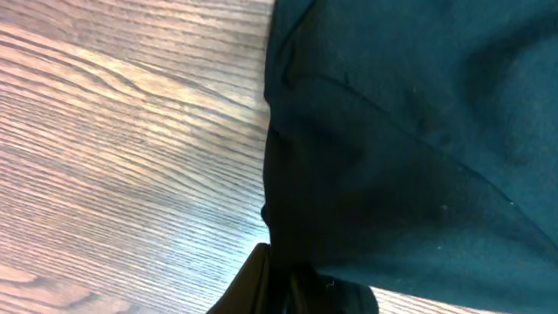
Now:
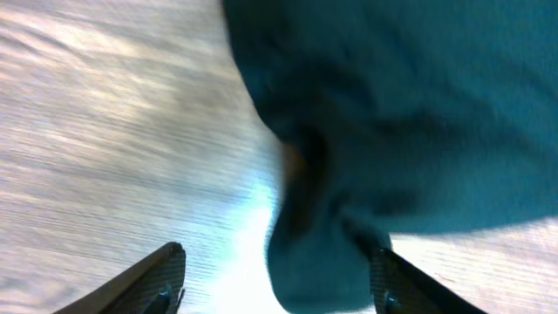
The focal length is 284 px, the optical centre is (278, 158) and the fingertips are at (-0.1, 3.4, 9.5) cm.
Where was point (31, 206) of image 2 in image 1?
[80, 216]
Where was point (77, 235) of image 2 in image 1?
[111, 246]
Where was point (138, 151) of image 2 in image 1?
[179, 179]
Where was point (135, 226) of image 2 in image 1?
[163, 245]
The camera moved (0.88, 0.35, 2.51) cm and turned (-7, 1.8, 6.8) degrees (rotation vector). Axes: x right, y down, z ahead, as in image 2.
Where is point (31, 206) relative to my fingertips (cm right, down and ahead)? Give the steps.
Match in image 1: (80, 216)
Lens distortion: small
Without the rotation = (80, 216) rotated by (7, -1.8, -6.8) degrees = (77, 205)
Disparity in x = 77 - 31 = 46 px
Pixels from centre = 77 - 278 = -201 px
Depth = (focal length × move right - pixels from centre × move ahead) / disparity = (284 × 0.88 - (-201) × 2.51) / 46 = (249.92 - (-504.51)) / 46 = 754.43 / 46 = 16.4 cm
Right of the camera ≈ -14.5 cm
Down from the camera ≈ 2.8 cm
Offset = (right, down, depth) - fingertips = (-14.5, 2.8, 16.4) - (-0.1, 3.4, 9.5) = (-14.4, -0.6, 6.9) cm
Between the fingers? no
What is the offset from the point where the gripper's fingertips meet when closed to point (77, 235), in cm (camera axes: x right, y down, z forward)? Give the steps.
Match in image 1: (111, 246)
Lens distortion: small
Without the rotation = (111, 246) rotated by (7, -1.8, -6.8) degrees = (114, 230)
Disparity in x = 114 - 77 = 37 px
Pixels from centre = 114 - 278 = -164 px
Depth = (focal length × move right - pixels from centre × move ahead) / disparity = (284 × 0.88 - (-164) × 2.51) / 37 = (249.92 - (-411.64)) / 37 = 661.56 / 37 = 17.9 cm
Right of the camera ≈ -12.9 cm
Down from the camera ≈ 4.9 cm
Offset = (right, down, depth) - fingertips = (-12.9, 4.9, 17.9) - (-0.1, 3.4, 9.5) = (-12.8, 1.5, 8.4) cm
Between the fingers? no
